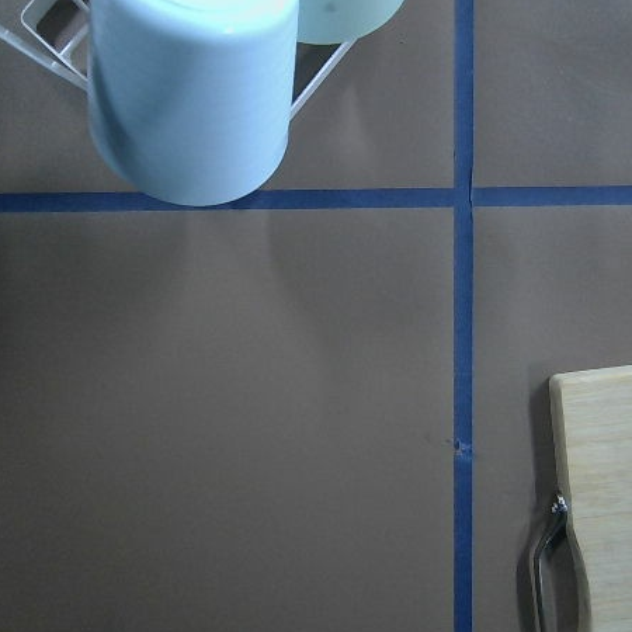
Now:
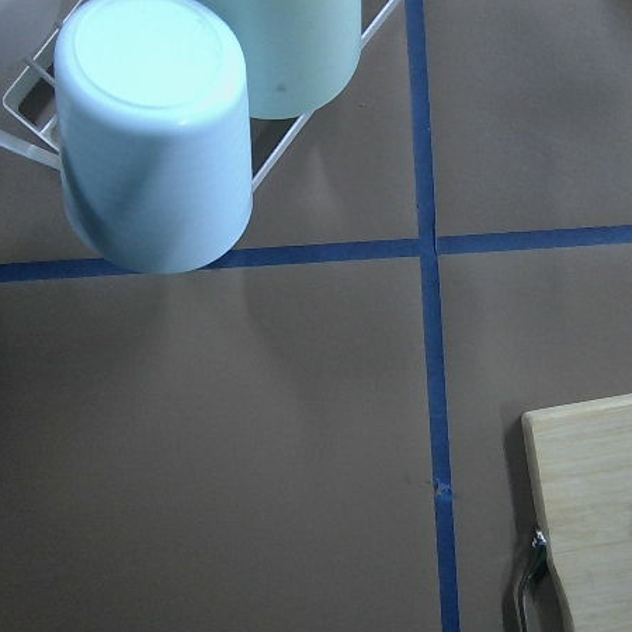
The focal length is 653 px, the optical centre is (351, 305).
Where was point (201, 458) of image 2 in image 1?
[216, 405]
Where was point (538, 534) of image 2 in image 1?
[559, 499]
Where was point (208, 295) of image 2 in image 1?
[230, 237]
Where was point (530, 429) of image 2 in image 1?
[558, 391]
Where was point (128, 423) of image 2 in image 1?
[142, 366]
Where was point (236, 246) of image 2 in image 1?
[265, 184]
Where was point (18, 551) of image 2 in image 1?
[24, 491]
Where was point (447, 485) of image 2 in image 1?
[468, 445]
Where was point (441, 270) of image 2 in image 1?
[476, 223]
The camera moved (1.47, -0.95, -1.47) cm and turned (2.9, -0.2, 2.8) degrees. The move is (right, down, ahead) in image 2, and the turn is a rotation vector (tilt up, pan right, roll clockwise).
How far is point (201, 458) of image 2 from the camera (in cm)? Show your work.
Match in image 1: (216, 405)
Lens distortion: small
Corrected for the turn = (216, 405) rotated by (-2.9, 0.2, -2.8) degrees = (223, 446)
Shift in x = 223 - 201 = 22 px
Pixels from centre = 223 - 351 = -128 px
Depth = (focal length × move right - pixels from centre × move ahead) / shift = (653 × 1.47 - (-128) × (-1.47)) / 22 = (959.91 - 188.16) / 22 = 771.75 / 22 = 35.1 cm
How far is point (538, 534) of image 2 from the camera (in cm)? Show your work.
Match in image 1: (559, 499)
Lens distortion: small
Corrected for the turn = (559, 499) rotated by (-2.9, 0.2, -2.8) degrees = (575, 525)
Shift in x = 575 - 538 = 37 px
Pixels from centre = 575 - 351 = 224 px
Depth = (focal length × move right - pixels from centre × move ahead) / shift = (653 × 1.47 - 224 × (-1.47)) / 37 = (959.91 - (-329.28)) / 37 = 1289.19 / 37 = 34.8 cm
